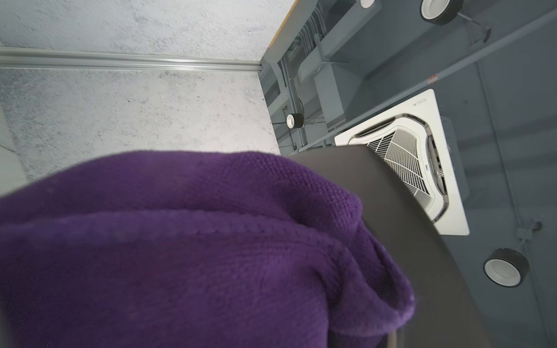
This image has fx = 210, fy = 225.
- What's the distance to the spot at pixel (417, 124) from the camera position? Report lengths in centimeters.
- 122.6 centimeters.
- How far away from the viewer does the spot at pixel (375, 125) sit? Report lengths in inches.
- 57.7 inches.
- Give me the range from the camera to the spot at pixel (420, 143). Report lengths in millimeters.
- 1232 millimeters.
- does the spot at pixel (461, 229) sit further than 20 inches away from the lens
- Yes.
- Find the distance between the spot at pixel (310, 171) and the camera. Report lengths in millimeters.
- 66 millimeters.
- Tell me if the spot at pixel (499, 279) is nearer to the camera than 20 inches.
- No.
